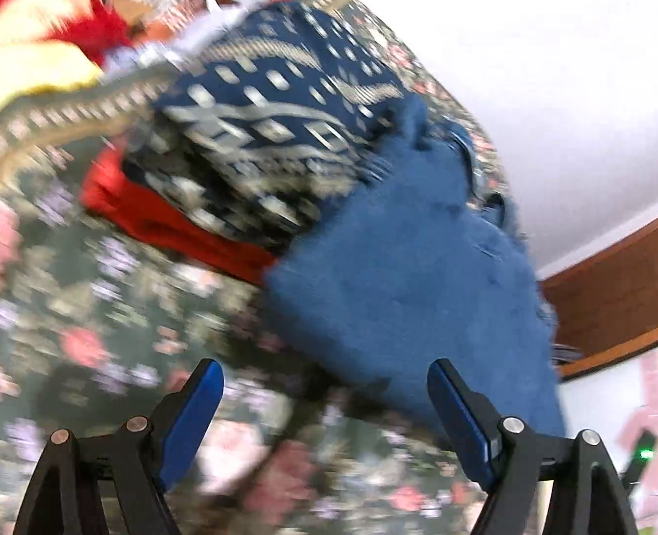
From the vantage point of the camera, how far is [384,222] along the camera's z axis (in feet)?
0.518

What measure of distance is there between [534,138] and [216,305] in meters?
1.709

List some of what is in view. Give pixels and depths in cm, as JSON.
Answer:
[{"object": "patterned navy cloth", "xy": [276, 114], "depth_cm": 12.8}]

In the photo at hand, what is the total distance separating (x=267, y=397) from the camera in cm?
17.4

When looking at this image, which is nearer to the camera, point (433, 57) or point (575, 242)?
point (433, 57)

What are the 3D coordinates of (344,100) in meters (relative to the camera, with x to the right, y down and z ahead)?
(0.010, -0.111, 0.178)

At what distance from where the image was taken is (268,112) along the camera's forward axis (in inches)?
4.98

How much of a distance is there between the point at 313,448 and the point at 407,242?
0.137 m

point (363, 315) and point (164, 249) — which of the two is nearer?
point (363, 315)

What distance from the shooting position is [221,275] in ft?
0.652

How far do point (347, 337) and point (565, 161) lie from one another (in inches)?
73.14

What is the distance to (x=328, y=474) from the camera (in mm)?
155

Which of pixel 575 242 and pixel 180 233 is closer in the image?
pixel 180 233

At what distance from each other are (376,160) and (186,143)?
4.01 inches

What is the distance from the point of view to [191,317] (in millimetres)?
170

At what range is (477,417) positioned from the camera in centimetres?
7.1

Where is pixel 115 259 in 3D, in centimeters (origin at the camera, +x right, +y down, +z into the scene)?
(-12.6, -0.7, 14.6)

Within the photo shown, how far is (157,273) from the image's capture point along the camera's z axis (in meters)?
0.165
